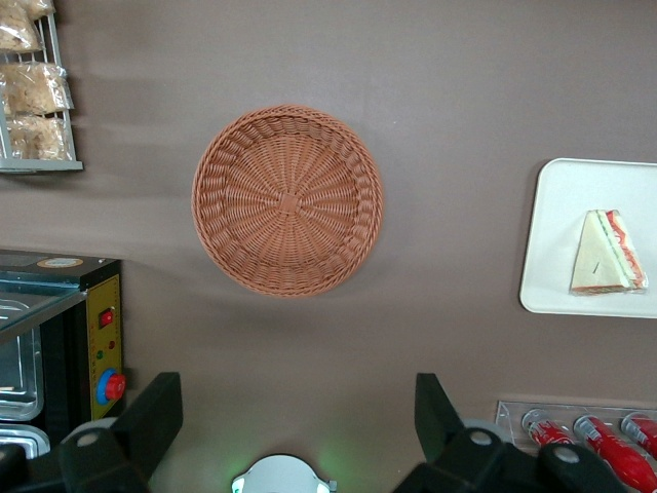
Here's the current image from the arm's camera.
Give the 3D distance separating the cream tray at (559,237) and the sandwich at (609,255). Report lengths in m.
From the cream tray at (559,237) to the sandwich at (609,255) it is 0.078 meters.
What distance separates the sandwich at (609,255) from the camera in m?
The estimated depth of the sandwich at (609,255) from the camera is 0.613 meters.
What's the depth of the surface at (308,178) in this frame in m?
The depth of the surface at (308,178) is 0.638 meters.
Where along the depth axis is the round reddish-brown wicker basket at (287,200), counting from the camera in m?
In camera coordinates, the round reddish-brown wicker basket at (287,200) has a depth of 0.647 meters.
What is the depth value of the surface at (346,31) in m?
From the viewpoint of this photo, the surface at (346,31) is 0.607 meters away.
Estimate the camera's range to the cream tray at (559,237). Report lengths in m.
Measured from the camera, the cream tray at (559,237) is 0.671 meters away.
